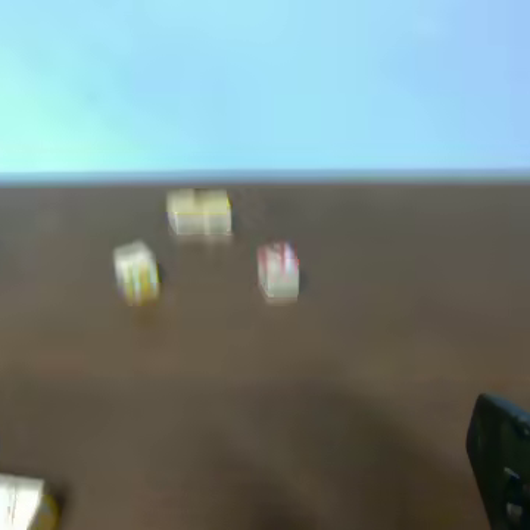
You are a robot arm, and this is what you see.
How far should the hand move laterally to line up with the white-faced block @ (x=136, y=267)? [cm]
Left 7.7 centimeters.
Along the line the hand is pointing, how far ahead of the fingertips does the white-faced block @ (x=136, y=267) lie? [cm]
30.5 centimeters.
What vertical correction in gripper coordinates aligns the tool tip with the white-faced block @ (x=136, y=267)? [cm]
Down 10.5 centimeters.
